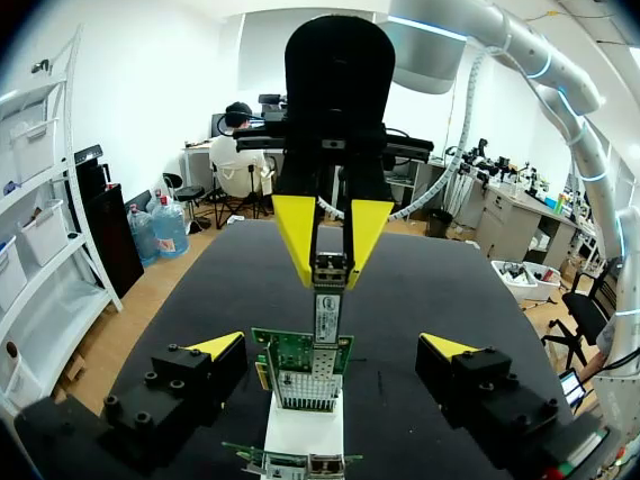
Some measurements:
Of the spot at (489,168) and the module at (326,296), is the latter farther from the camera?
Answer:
no
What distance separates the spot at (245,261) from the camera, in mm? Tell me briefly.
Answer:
The depth of the spot at (245,261) is 453 mm.
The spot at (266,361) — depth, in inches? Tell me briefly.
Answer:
The spot at (266,361) appears at a camera distance of 6.0 in.
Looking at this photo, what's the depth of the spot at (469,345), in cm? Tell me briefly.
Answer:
The spot at (469,345) lies at roughly 28.8 cm from the camera.
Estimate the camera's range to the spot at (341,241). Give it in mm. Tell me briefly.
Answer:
The distance from the camera to the spot at (341,241) is 548 mm.
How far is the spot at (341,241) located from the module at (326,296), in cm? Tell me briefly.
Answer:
The estimated distance from the module at (326,296) to the spot at (341,241) is 43.7 cm.
